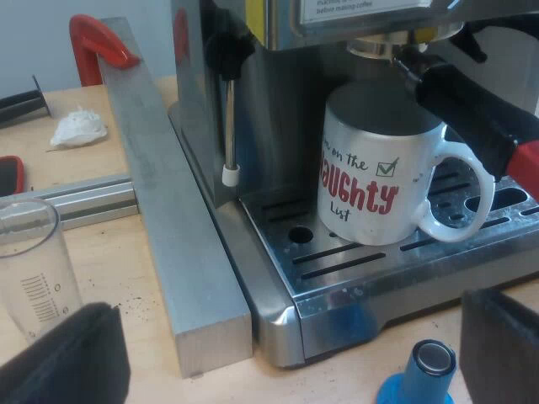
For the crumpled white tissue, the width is 2.1 inches.
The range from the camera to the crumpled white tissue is 21.6 inches.
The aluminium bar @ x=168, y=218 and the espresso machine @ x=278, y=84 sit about 5.2 inches from each other.
